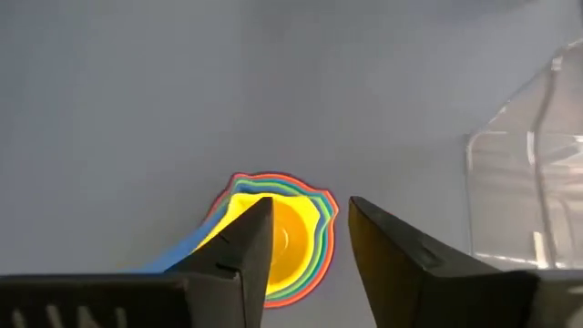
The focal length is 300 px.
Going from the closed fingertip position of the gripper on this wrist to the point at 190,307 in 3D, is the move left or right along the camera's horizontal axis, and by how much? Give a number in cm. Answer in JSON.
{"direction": "left", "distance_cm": 2.2}

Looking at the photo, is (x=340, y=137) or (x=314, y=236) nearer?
(x=314, y=236)

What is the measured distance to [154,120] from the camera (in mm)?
263

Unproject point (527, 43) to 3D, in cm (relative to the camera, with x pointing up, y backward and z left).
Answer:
(12.4, -29.9, -24.1)

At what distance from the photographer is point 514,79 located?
286 mm

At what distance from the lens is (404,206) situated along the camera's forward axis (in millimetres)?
247

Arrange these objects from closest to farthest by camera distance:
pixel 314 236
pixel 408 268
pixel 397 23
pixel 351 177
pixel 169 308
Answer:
pixel 169 308 → pixel 408 268 → pixel 314 236 → pixel 351 177 → pixel 397 23

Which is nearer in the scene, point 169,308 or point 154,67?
point 169,308

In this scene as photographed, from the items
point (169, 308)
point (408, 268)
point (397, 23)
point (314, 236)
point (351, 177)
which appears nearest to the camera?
point (169, 308)

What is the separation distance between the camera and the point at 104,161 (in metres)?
0.251

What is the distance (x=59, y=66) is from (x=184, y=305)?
337mm

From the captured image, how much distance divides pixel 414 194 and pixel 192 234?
187 millimetres

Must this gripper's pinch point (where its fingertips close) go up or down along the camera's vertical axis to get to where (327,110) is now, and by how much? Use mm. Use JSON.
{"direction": "up", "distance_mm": 68}

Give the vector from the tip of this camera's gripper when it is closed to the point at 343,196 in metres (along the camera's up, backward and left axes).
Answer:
(-0.008, -0.139, -0.033)

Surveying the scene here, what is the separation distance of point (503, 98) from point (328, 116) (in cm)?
17.0

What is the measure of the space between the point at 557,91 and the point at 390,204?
207 millimetres

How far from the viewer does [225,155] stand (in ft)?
0.839

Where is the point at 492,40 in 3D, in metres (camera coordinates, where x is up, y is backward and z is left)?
(0.127, -0.299, -0.205)

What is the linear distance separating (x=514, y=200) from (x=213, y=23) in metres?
0.322

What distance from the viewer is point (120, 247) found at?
23.2 centimetres

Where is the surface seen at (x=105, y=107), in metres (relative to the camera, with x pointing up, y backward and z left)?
(0.052, -0.265, 0.169)

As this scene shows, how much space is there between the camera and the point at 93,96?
0.268m

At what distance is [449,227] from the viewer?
24.3cm

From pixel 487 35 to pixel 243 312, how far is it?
14.13 inches

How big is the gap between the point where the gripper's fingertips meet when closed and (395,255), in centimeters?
4.1

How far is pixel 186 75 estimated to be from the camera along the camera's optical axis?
277 mm

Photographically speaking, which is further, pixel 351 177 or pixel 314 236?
pixel 351 177
